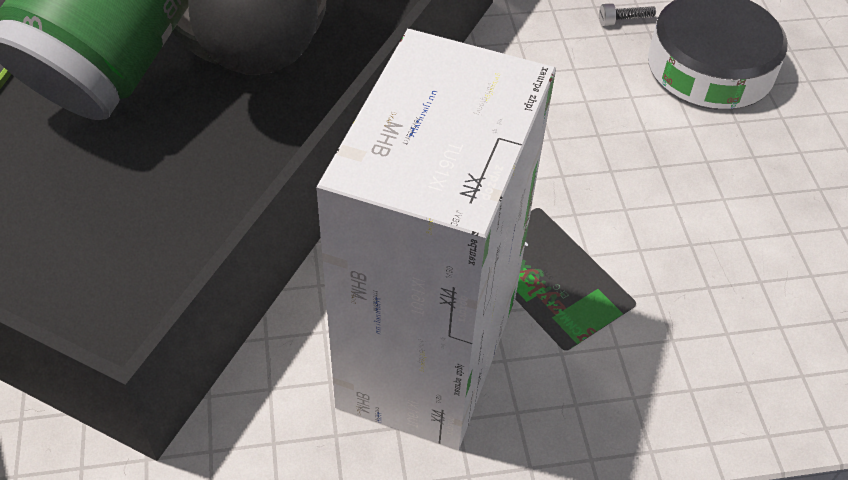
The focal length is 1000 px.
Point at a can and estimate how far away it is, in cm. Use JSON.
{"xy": [717, 52], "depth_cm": 63.2}
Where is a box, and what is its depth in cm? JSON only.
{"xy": [429, 231], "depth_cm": 36.9}
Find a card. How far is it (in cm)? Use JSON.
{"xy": [566, 285], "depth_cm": 55.9}
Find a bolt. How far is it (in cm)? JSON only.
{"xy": [615, 14], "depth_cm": 68.8}
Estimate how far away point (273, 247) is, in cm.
51.8
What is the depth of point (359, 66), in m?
0.66
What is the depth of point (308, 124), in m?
0.63
